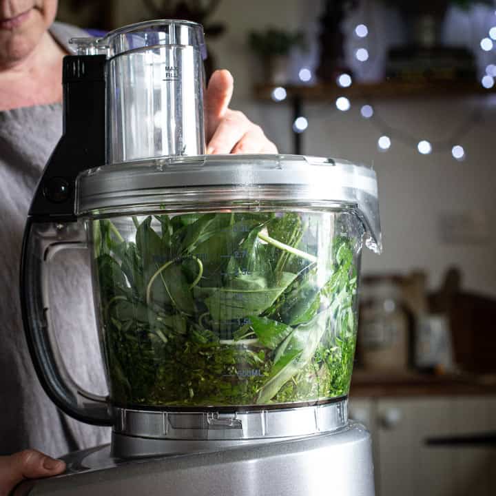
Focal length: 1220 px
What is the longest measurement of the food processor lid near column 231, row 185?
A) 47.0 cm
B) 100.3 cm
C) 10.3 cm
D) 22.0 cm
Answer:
D
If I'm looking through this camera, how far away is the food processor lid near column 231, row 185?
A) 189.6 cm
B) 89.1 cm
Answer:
B
